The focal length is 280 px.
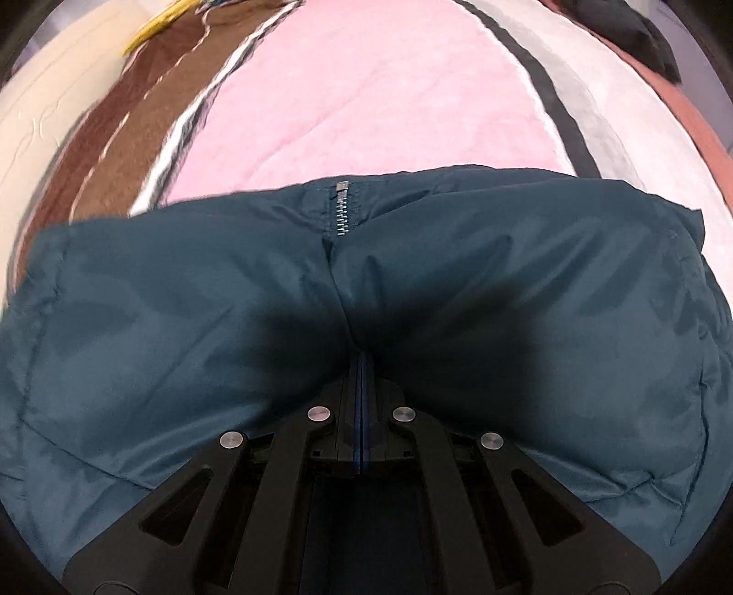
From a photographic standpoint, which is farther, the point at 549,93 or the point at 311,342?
the point at 549,93

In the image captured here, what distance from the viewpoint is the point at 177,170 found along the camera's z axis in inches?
8.33

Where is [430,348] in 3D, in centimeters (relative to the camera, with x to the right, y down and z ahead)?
(2.8, 2.2, 11.5)

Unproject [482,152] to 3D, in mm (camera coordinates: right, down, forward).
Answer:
(82, -99, 162)

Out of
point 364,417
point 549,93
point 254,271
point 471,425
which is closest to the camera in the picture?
point 364,417

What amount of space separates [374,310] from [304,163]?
12.6 centimetres

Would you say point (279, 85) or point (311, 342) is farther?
point (279, 85)

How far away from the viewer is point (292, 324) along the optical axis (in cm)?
11.9

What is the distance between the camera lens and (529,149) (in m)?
0.158

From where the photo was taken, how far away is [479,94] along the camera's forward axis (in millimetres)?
179

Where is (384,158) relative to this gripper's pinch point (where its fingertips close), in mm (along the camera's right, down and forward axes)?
(13, -128, 41)

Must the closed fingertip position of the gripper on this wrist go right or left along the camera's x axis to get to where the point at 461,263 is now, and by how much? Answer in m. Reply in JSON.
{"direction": "right", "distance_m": 0.041}

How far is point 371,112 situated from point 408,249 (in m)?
0.139

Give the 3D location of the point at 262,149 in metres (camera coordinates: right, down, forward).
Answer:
(-0.081, -0.118, 0.194)

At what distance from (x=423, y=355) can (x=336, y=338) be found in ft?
0.129

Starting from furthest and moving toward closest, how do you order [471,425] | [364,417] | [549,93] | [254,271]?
1. [549,93]
2. [254,271]
3. [471,425]
4. [364,417]

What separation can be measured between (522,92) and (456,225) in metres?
0.200

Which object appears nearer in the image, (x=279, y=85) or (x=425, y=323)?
(x=425, y=323)

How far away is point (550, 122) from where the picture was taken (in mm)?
163

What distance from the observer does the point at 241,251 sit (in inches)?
4.99

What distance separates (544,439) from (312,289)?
0.121 m

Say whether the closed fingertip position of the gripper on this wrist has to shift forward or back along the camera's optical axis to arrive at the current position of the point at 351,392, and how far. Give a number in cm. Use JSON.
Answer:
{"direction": "back", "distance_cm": 3.4}

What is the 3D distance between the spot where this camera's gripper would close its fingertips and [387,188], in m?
0.094

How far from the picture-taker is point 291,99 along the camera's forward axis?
20.7cm

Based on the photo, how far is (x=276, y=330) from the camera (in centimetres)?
11.8

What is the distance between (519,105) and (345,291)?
219 millimetres

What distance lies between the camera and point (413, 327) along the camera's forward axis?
4.64 inches
